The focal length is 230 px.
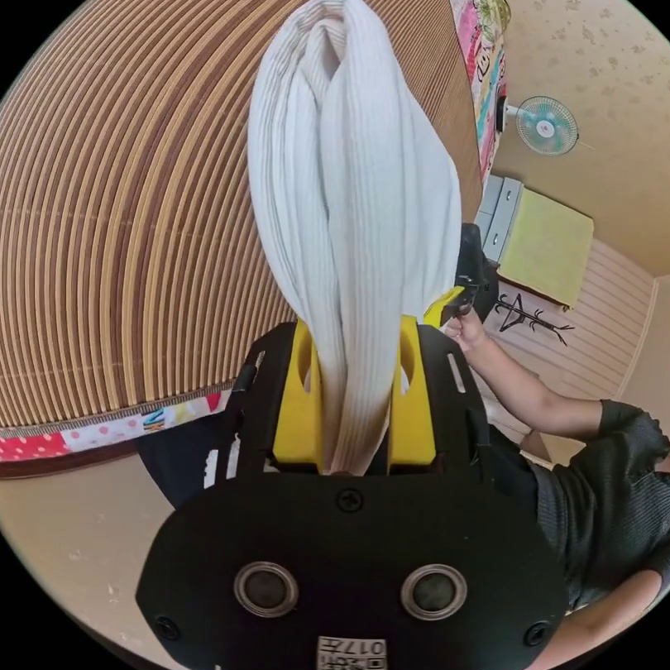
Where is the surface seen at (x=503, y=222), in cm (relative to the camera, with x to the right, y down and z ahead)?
(138.3, -92.8, 145.9)

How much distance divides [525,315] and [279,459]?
2.437 meters

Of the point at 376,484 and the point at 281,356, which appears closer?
the point at 376,484

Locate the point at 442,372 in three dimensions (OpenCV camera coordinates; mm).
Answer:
(42, 15, 84)

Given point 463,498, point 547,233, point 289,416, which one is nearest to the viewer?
point 463,498

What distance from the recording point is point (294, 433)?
0.071 metres

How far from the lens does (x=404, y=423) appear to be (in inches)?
2.79

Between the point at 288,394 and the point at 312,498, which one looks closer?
the point at 312,498

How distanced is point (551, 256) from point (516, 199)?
0.576 m

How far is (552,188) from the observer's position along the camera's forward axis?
1.105m

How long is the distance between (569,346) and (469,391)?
2.764 metres

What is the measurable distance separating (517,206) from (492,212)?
0.235 meters

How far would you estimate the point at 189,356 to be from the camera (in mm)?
206

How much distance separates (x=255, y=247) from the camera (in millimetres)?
210

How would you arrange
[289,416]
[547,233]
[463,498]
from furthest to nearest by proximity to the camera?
1. [547,233]
2. [289,416]
3. [463,498]

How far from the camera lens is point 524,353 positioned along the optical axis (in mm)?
1861

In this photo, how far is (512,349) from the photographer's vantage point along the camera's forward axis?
1.919m

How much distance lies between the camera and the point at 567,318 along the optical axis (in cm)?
154.7

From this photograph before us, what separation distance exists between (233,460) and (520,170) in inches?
90.50

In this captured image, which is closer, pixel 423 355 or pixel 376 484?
pixel 376 484

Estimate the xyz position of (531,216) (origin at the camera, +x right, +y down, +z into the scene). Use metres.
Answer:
(1.661, -1.001, 1.362)

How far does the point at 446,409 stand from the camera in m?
0.072

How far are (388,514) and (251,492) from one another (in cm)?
3.4
